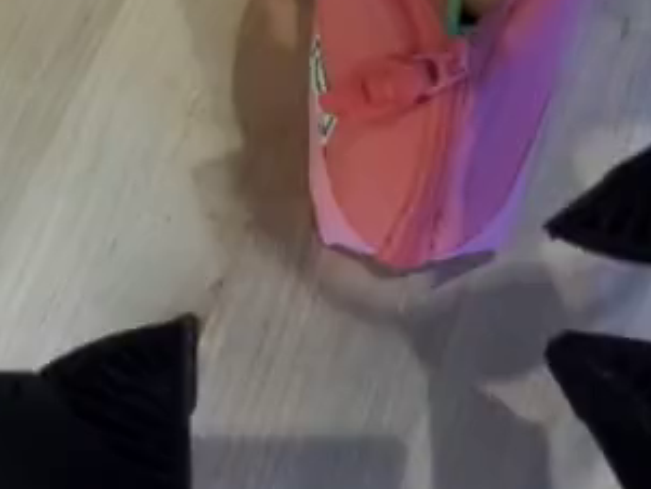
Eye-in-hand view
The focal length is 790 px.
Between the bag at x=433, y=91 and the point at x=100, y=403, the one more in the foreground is the point at x=100, y=403.
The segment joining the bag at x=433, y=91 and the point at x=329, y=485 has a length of 14.6 cm.
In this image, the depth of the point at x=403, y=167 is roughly 27.4 cm.
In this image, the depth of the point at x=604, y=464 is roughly 31.5 cm.
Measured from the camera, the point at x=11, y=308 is 29.7 cm away.
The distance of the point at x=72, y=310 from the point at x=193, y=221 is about 6.1 cm.
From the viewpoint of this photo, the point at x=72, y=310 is 30.0 cm away.
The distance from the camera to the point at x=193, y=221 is 32.1 cm.
